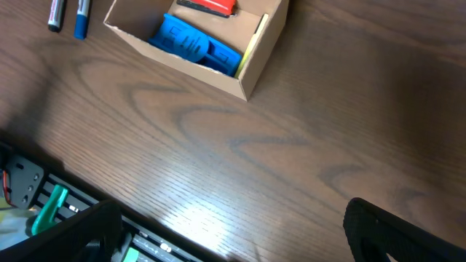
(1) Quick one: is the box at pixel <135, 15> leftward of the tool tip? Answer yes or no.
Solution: yes
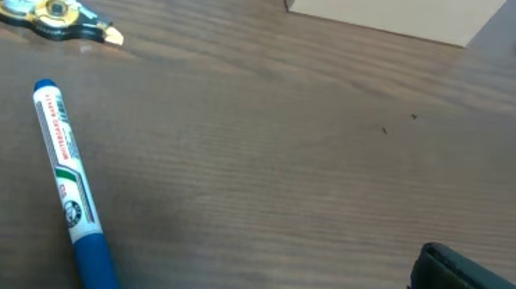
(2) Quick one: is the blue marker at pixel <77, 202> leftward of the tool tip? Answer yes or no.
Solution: yes
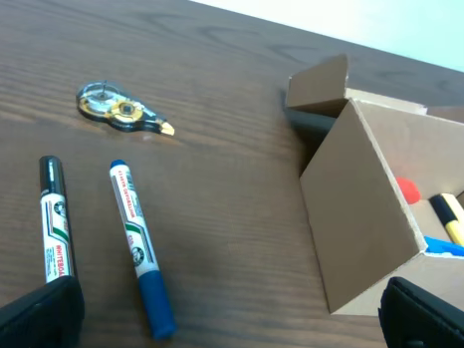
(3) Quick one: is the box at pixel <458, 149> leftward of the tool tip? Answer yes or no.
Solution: no
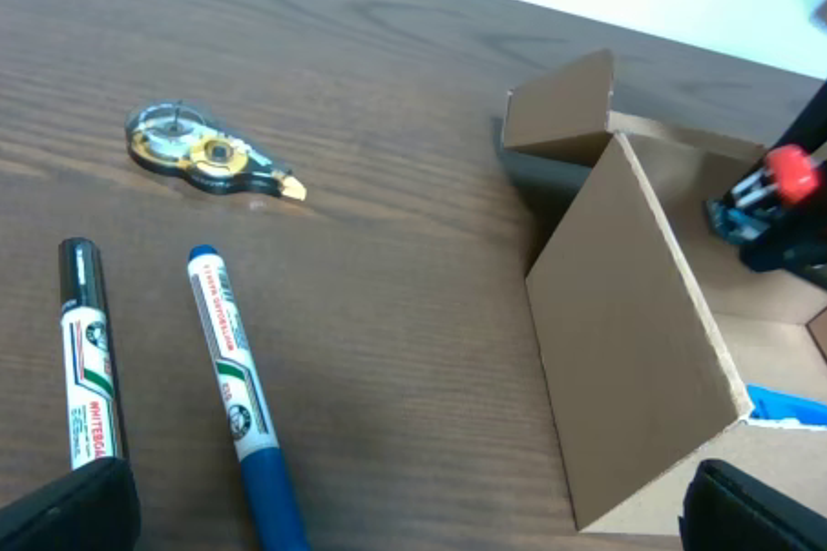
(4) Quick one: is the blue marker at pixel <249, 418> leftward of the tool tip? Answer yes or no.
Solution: yes
